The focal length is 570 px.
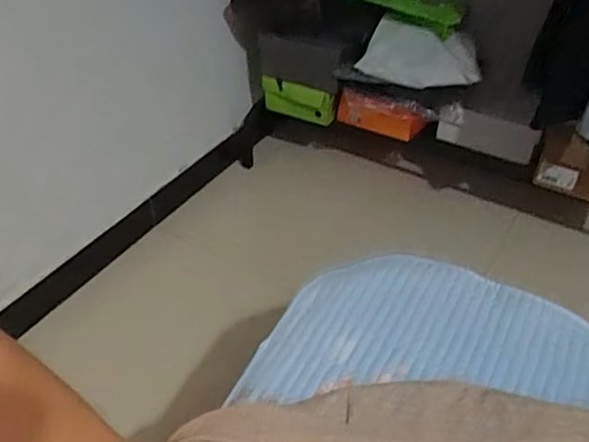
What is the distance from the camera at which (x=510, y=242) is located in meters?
1.47

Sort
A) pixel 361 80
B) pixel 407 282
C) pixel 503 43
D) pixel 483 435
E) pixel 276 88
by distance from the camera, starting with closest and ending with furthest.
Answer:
pixel 483 435 → pixel 407 282 → pixel 503 43 → pixel 361 80 → pixel 276 88

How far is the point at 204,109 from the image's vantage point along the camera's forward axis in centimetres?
144.8

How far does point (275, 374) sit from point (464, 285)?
27.3 centimetres

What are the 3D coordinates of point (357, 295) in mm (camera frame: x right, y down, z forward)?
(81, 96, 738)

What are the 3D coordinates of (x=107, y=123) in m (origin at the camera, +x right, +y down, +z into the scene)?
(-0.448, -0.234, 1.378)

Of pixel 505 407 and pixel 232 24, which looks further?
pixel 232 24

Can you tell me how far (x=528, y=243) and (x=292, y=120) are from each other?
676 mm

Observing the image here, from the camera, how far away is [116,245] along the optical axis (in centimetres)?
133.8

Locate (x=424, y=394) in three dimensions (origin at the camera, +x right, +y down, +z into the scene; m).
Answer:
(0.143, 0.190, 0.628)

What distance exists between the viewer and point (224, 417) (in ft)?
2.00

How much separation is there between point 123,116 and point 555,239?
1.09 meters

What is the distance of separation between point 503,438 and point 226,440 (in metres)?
0.28

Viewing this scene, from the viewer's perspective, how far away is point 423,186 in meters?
1.50

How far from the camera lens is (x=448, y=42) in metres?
1.17

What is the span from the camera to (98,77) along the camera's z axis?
1354 mm

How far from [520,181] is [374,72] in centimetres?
42.6

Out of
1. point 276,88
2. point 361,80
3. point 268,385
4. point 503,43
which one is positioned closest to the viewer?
point 268,385

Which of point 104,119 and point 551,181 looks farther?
point 104,119

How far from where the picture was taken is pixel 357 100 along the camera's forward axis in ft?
4.33

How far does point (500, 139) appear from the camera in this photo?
1.24 meters

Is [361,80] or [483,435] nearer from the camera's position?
[483,435]

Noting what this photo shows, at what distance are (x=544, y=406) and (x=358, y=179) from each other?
3.403 feet
